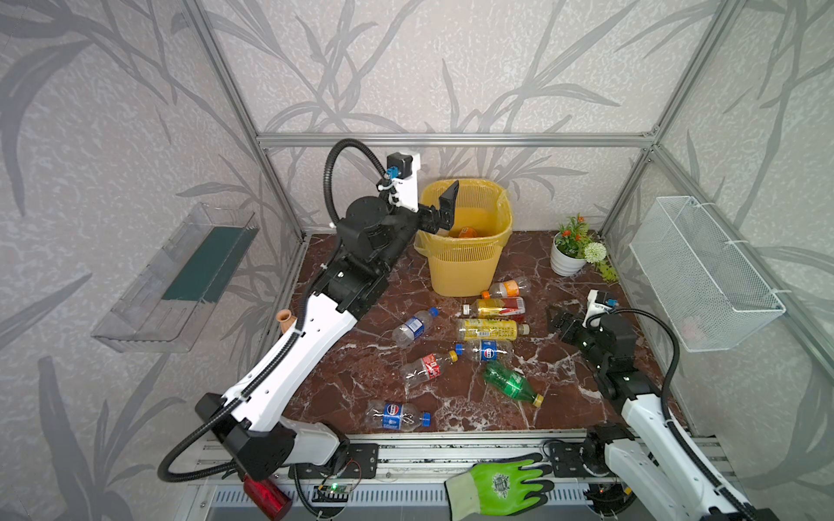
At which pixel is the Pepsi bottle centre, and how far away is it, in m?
(481, 350), 0.873 m
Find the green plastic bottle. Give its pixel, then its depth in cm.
(513, 383), 81.1 cm
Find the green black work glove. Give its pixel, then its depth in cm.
(507, 487), 70.4 cm
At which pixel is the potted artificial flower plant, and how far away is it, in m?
(575, 245), 1.000 m
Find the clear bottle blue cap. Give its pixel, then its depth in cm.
(412, 328), 91.6 cm
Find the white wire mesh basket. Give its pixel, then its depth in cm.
(723, 308), 61.8 cm
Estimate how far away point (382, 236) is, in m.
0.45
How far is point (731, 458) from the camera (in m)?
0.75
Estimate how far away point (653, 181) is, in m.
1.01
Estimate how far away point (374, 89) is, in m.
0.87
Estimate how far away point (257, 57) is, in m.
0.81
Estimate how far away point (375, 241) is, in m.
0.45
